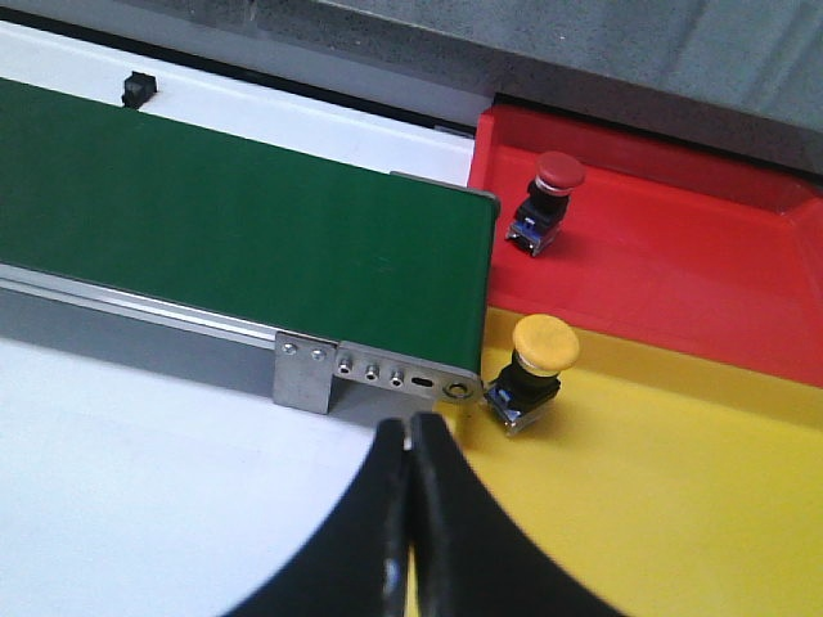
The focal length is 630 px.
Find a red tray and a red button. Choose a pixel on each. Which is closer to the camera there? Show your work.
Red tray: pixel (682, 264), depth ≈ 52.8 cm
Red button: pixel (547, 198), depth ≈ 46.8 cm
Comparison: 46.8 < 52.8
Answer: red button
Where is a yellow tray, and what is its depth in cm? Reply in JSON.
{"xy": [669, 503], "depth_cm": 38.0}
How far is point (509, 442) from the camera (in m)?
0.390
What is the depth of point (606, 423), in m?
0.410
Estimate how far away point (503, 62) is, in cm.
53.7
